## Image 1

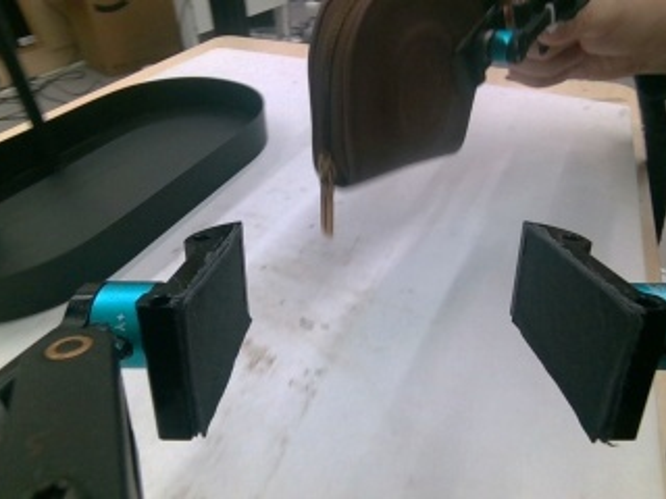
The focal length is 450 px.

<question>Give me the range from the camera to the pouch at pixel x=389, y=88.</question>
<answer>19.8cm</answer>
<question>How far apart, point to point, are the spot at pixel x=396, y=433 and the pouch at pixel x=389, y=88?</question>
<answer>14.9cm</answer>
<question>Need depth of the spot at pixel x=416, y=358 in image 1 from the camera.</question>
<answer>21.8cm</answer>
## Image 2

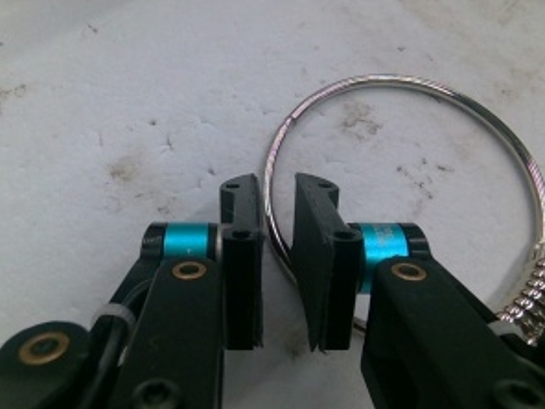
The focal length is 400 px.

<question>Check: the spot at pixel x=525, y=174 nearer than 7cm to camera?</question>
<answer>no</answer>
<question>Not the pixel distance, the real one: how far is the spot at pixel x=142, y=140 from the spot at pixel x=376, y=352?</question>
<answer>8.9cm</answer>
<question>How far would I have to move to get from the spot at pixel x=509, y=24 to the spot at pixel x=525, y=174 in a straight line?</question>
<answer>6.8cm</answer>
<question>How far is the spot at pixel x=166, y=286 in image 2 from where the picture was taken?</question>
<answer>6.4cm</answer>
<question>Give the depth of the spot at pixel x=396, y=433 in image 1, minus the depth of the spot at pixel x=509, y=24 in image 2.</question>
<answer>2.6cm</answer>
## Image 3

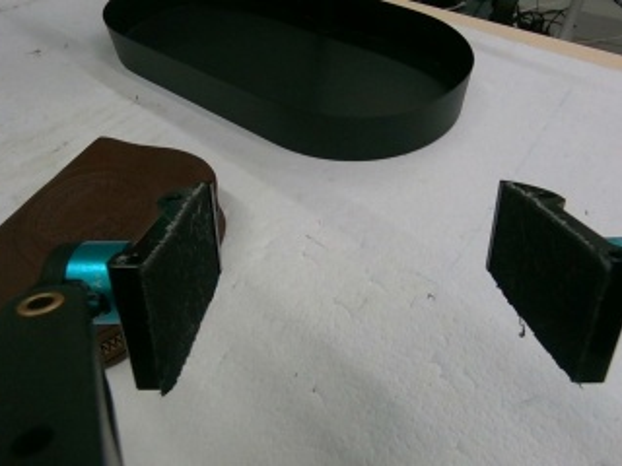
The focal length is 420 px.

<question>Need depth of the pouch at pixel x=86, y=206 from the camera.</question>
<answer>18.2cm</answer>
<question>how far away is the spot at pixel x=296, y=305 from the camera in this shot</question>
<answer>17.9cm</answer>
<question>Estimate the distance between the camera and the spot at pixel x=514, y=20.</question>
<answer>168.4cm</answer>
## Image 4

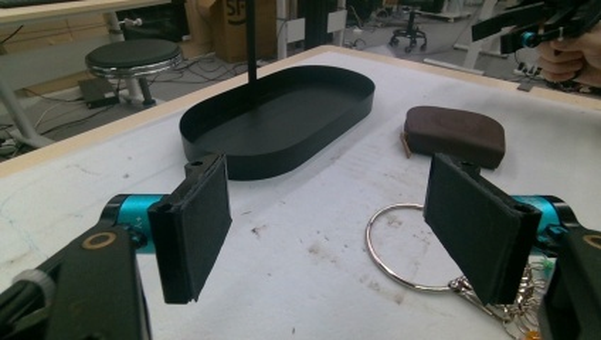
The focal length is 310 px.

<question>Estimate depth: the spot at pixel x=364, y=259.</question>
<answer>23.1cm</answer>
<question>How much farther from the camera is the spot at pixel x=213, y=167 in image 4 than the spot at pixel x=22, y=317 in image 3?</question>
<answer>3.0cm</answer>
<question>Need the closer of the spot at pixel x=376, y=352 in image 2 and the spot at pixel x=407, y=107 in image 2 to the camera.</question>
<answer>the spot at pixel x=376, y=352 in image 2</answer>
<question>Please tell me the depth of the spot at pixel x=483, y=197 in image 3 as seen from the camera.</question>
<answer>21.8cm</answer>
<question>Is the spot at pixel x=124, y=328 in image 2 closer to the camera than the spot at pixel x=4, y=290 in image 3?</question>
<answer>yes</answer>
